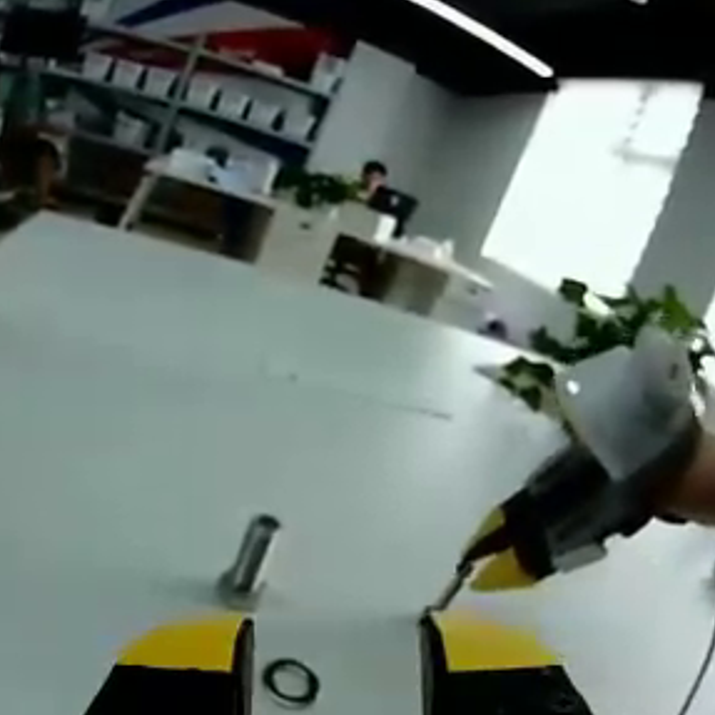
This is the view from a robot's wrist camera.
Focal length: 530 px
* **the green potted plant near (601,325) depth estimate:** 103.0 centimetres
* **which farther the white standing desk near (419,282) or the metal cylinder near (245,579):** the white standing desk
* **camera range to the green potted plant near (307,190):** 340.4 centimetres
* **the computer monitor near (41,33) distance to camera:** 302.1 centimetres
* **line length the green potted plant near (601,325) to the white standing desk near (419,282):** 250.9 centimetres
